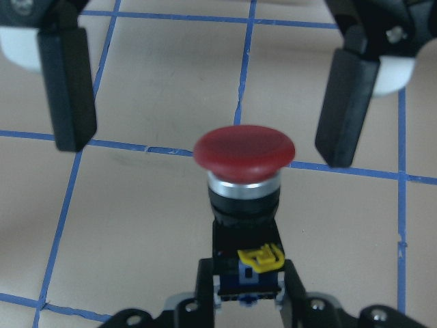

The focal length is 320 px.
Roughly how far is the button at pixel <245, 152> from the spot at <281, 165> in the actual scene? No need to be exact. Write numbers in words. thirteen millimetres
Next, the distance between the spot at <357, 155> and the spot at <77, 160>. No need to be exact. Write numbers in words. four hundred twenty-one millimetres
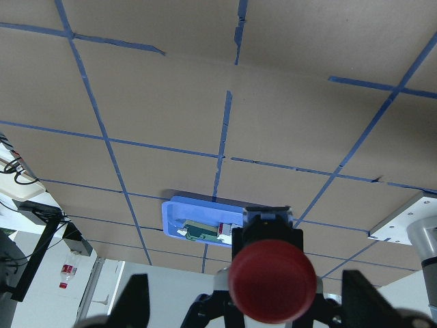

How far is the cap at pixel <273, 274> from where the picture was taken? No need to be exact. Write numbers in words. one hundred thirty-eight millimetres
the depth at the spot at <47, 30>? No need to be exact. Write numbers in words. four hundred forty-seven millimetres
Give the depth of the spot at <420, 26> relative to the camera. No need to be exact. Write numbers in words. three hundred seventy-five millimetres
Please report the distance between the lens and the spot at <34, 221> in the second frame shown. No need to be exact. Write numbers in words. one thousand three hundred twenty-two millimetres
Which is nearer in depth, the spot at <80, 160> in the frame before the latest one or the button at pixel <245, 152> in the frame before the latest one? the button at pixel <245, 152> in the frame before the latest one
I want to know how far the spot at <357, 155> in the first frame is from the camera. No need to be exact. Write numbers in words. four hundred fifty-seven millimetres
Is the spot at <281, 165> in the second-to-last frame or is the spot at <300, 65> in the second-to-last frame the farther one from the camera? the spot at <300, 65> in the second-to-last frame
